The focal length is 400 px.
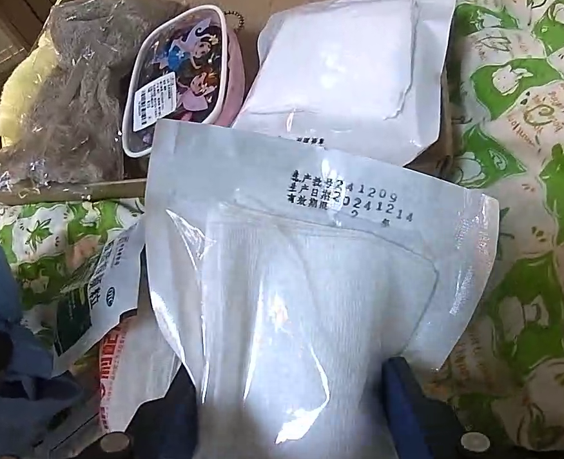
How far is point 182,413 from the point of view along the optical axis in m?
0.09

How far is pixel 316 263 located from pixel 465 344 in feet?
0.23

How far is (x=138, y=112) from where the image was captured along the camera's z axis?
209 millimetres

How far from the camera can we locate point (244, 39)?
9.27 inches

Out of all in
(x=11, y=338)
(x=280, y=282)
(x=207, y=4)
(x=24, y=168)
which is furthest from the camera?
(x=207, y=4)

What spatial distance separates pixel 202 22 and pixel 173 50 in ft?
0.07

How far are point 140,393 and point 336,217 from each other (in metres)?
0.09

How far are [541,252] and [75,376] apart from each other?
202mm

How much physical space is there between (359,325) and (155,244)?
0.201 feet

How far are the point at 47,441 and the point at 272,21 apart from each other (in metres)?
0.26

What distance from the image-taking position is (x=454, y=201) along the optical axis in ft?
0.37

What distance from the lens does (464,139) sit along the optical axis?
0.16 metres

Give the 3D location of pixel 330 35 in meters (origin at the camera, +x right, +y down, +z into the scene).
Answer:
(0.023, -0.094, 0.175)

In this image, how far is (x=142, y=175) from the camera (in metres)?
0.20

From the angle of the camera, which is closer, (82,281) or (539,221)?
(539,221)

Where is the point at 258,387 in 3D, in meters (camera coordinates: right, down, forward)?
(-0.007, 0.042, 0.100)

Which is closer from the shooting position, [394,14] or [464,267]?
[464,267]

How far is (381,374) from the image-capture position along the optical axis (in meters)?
0.10

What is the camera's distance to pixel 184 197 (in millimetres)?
114

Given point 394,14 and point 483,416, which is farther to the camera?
point 394,14

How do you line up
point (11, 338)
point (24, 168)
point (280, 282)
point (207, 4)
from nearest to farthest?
point (280, 282) < point (11, 338) < point (24, 168) < point (207, 4)

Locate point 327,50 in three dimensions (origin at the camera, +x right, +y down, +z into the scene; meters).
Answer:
(0.020, -0.084, 0.173)

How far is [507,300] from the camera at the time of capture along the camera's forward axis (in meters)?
0.12
